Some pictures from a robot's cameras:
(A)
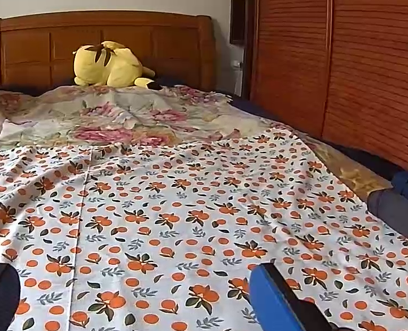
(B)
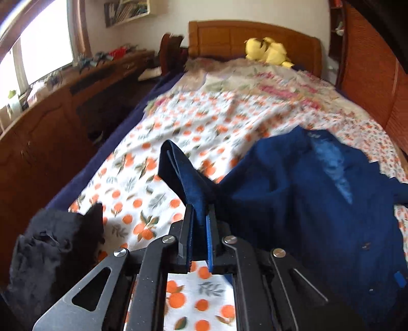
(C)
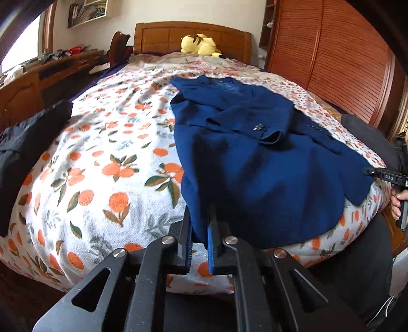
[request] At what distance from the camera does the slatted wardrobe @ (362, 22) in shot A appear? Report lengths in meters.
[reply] 1.05
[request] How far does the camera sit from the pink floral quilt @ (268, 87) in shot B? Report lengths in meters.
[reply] 0.69
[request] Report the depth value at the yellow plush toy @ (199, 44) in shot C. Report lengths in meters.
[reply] 1.22
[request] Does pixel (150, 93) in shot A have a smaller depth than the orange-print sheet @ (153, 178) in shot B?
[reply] no
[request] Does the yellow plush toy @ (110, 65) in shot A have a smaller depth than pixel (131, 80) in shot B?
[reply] no
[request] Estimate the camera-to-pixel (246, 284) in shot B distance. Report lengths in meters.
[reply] 0.05
